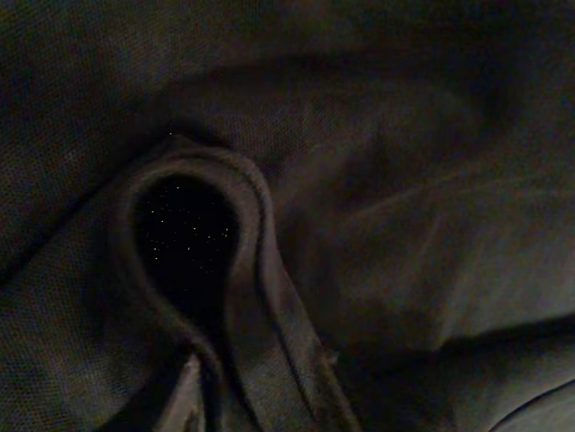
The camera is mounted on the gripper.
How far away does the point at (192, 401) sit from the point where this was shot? Close to 3.1in.
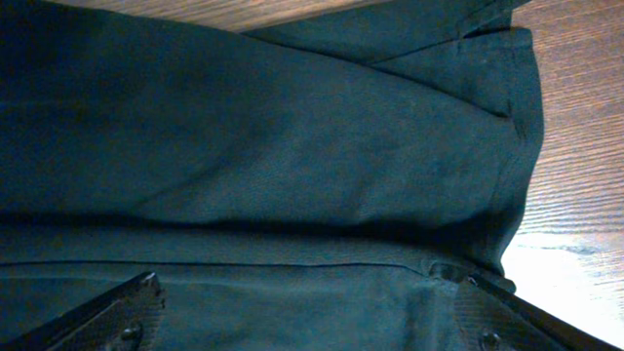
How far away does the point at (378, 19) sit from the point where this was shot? Close to 7.7in.
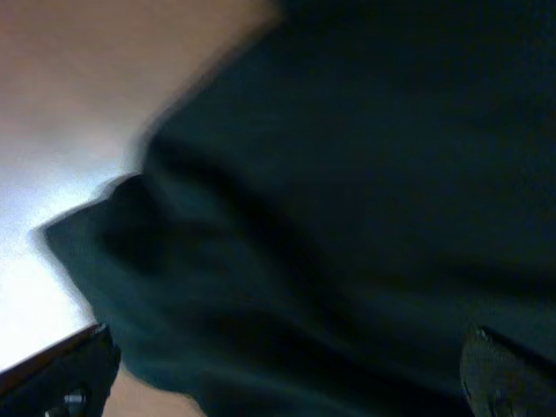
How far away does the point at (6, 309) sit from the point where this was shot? Close to 12.8in.
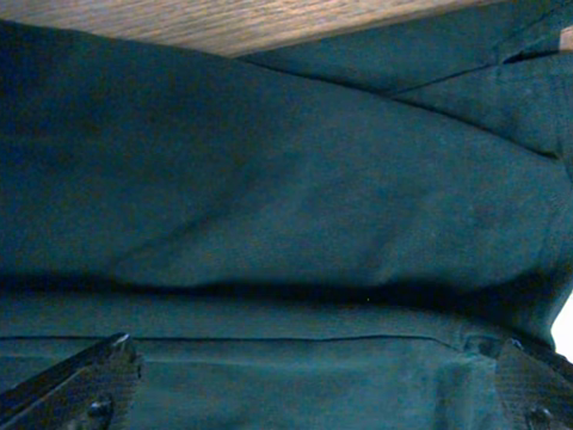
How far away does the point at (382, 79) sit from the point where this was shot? Close to 7.8in.
